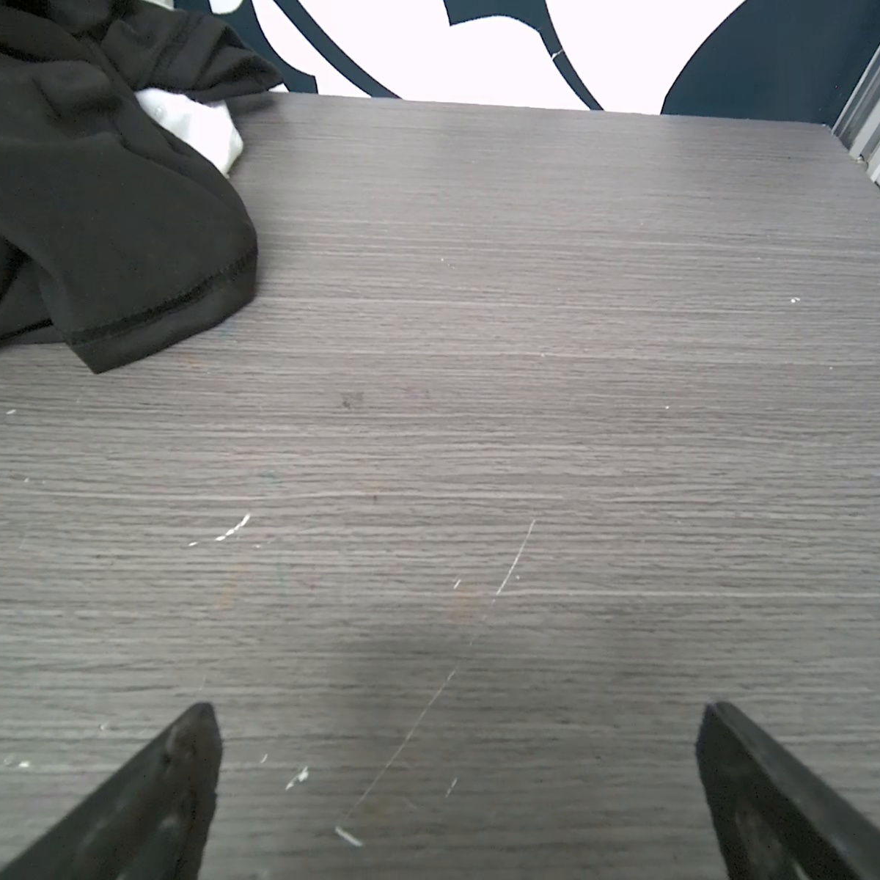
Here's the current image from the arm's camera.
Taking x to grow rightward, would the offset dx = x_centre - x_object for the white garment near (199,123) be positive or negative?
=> positive
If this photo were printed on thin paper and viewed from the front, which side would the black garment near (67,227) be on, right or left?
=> left
